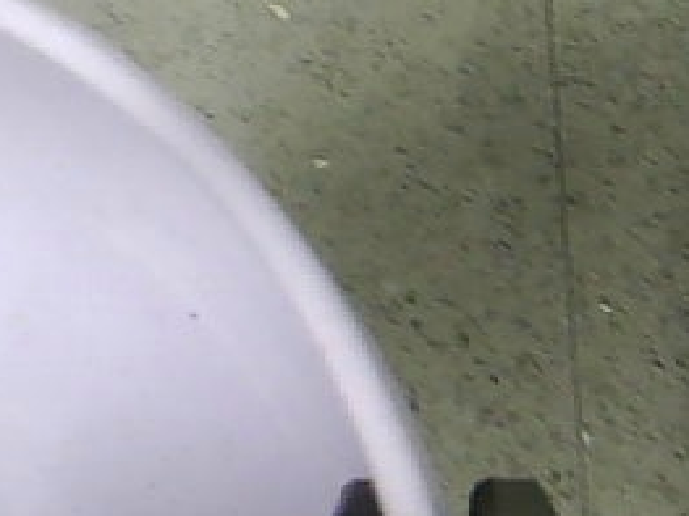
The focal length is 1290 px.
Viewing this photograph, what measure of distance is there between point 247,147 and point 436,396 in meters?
0.104

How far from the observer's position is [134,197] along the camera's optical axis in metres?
0.143

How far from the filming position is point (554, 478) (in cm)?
36.3

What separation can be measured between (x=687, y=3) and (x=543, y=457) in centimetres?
16.6

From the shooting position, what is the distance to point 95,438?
0.158m

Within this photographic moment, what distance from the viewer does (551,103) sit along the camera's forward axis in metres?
0.416

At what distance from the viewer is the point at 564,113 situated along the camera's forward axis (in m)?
0.415

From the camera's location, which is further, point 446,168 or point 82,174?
point 446,168

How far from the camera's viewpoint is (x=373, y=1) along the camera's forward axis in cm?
44.1

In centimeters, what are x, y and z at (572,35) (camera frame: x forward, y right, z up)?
(42.7, 7.6, 7.4)

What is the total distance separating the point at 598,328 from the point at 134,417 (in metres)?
0.247

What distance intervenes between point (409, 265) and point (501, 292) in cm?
2.9

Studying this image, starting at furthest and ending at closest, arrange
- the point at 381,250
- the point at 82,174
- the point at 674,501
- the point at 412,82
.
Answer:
the point at 412,82, the point at 381,250, the point at 674,501, the point at 82,174

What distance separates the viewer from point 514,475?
364mm

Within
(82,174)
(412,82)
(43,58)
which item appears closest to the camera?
(43,58)

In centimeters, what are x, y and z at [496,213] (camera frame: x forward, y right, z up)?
(40.1, 4.7, 1.4)

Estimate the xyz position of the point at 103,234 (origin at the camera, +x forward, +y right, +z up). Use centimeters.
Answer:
(15.0, -2.7, 0.3)

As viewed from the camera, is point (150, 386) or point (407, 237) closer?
point (150, 386)

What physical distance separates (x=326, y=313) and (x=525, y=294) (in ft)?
0.955

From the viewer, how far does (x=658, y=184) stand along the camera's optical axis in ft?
1.312

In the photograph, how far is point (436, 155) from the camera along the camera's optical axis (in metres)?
0.412

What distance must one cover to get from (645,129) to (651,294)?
2.28 inches

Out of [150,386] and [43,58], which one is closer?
[43,58]
